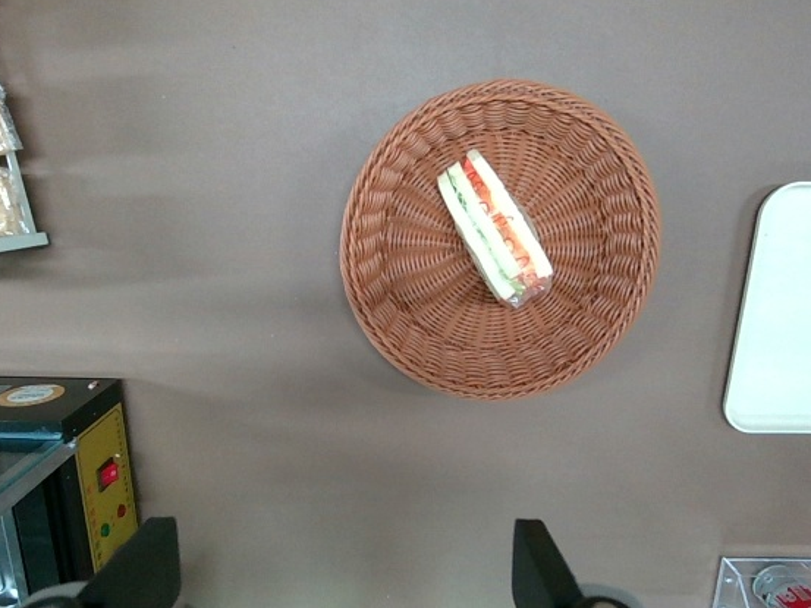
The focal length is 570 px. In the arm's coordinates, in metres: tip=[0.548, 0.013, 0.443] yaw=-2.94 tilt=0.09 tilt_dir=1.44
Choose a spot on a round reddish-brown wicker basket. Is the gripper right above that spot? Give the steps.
Round reddish-brown wicker basket: pixel (404, 280)
Going straight down, the gripper lands at: (390, 291)
Offset right in the image ≈ 0.014 m
Offset up in the image ≈ 0.010 m
Image right, in the arm's axes = (cos(yaw), sin(yaw)) = (cos(-2.94), sin(-2.94)) = (-0.980, -0.200)
Image up, in the arm's axes = (-sin(yaw), cos(yaw)) = (0.200, -0.980)
Move = offset right × image right + offset up × image up = 0.014 × (-0.980, -0.200) + 0.010 × (0.200, -0.980) = (-0.012, -0.013) m
Goal = tip + move = (0.548, 0.013) + (-0.012, -0.013) = (0.536, 0.000) m
Distance to move = √((-0.012)² + (-0.013)²) = 0.018 m
Lined up (within 0.02 m)? 0.018 < 0.02, so yes
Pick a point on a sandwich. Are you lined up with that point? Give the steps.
Sandwich: pixel (496, 233)
Going straight down, the gripper lands at: (390, 291)
Offset right in the image ≈ 0.092 m
Offset up in the image ≈ 0.062 m
Image right, in the arm's axes = (cos(yaw), sin(yaw)) = (cos(-2.94), sin(-2.94)) = (-0.980, -0.200)
Image up, in the arm's axes = (-sin(yaw), cos(yaw)) = (0.200, -0.980)
Move = offset right × image right + offset up × image up = 0.092 × (-0.980, -0.200) + 0.062 × (0.200, -0.980) = (-0.078, -0.079) m
Goal = tip + move = (0.548, 0.013) + (-0.078, -0.079) = (0.470, -0.066) m
Distance to move = √((-0.078)² + (-0.079)²) = 0.111 m
Lined up (within 0.02 m)? 0.111 ≥ 0.02, so no
